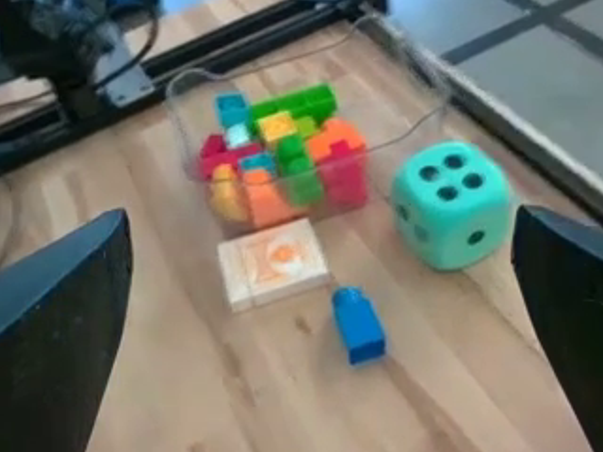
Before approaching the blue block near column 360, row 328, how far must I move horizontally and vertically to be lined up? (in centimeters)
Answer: 5.3 right / 25.9 down
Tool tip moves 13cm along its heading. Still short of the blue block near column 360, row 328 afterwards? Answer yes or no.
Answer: Yes
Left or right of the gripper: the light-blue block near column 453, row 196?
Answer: right
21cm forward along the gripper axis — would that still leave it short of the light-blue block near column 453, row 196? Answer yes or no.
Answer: Yes
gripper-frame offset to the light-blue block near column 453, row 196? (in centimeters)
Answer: 13.4 right / 17.2 down / 37.0 forward
